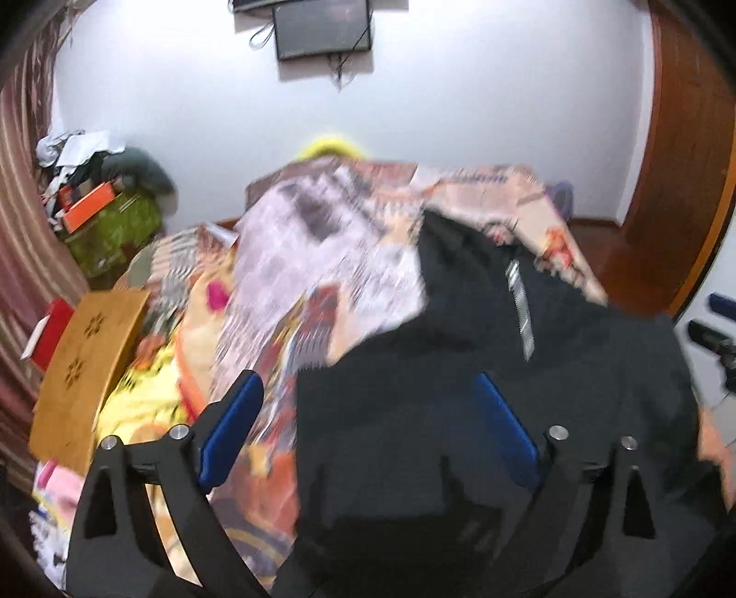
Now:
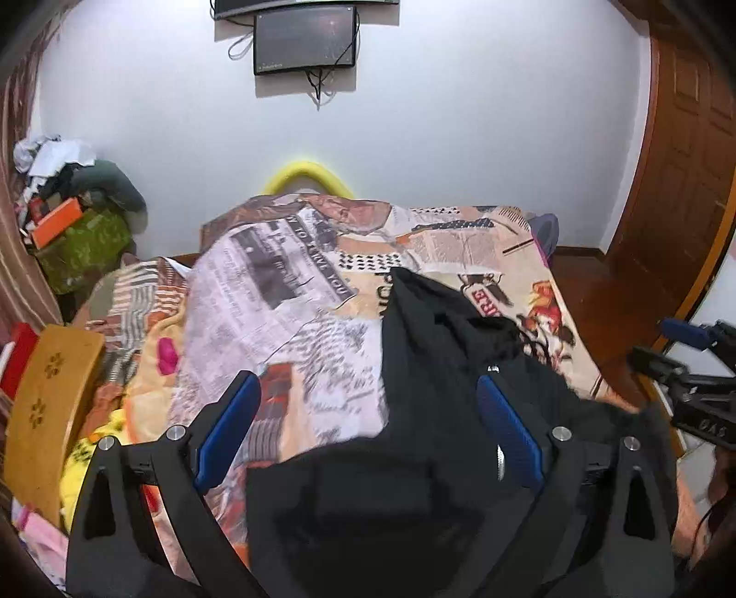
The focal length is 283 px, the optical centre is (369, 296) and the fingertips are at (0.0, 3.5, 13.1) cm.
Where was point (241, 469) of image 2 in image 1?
[292, 377]
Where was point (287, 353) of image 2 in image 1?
[333, 279]
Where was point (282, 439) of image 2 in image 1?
[331, 347]
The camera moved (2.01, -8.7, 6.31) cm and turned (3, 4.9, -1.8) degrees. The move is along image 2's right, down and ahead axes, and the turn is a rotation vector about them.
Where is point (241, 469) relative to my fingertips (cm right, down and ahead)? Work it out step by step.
Match in image 1: (292, 377)
Lens distortion: too large to triangulate
Depth ≈ 26.9 cm
Right of the camera ≈ -15.3 cm
Down from the camera ≈ 20.8 cm
From the fingertips = (right, down, depth) - fingertips = (-15.3, 20.8, 26.9) - (0.0, 3.5, 13.1) = (-15.3, 17.3, 13.8) cm
Would closing now pinch that exact spot? no
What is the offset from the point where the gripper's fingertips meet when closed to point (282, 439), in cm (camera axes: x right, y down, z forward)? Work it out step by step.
Match in image 1: (331, 347)
Lens distortion: too large to triangulate
Depth ≈ 30.1 cm
Right of the camera ≈ -10.5 cm
Down from the camera ≈ 17.4 cm
From the fingertips = (right, down, depth) - fingertips = (-10.5, 17.4, 30.1) - (0.0, 3.5, 13.1) = (-10.5, 13.9, 17.0) cm
Would closing now pinch that exact spot? no
